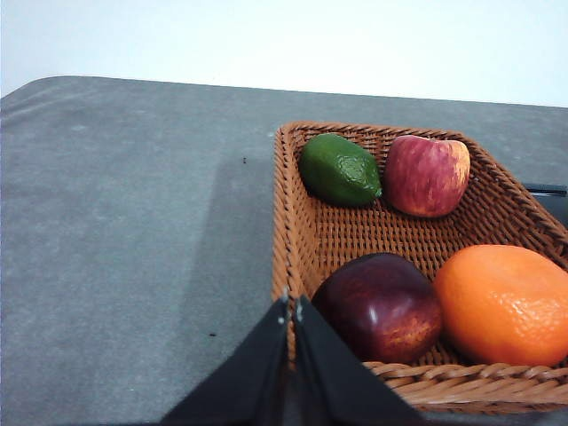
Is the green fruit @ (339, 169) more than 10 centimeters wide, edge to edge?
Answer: no
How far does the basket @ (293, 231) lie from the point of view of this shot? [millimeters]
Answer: In this image, the depth of the basket @ (293, 231) is roughly 246 millimeters.
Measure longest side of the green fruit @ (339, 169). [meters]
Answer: The longest side of the green fruit @ (339, 169) is approximately 0.082 meters.
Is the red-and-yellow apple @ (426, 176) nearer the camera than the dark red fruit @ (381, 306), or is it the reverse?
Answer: Between the dark red fruit @ (381, 306) and the red-and-yellow apple @ (426, 176), the nearer to the camera turns out to be the dark red fruit.
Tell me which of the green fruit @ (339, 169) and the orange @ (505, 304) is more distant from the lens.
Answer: From the camera's viewpoint, the farther of the green fruit @ (339, 169) and the orange @ (505, 304) is the green fruit.
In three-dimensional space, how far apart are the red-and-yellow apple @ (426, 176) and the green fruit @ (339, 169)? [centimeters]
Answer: The direct distance between the red-and-yellow apple @ (426, 176) and the green fruit @ (339, 169) works out to 7.2 centimeters.
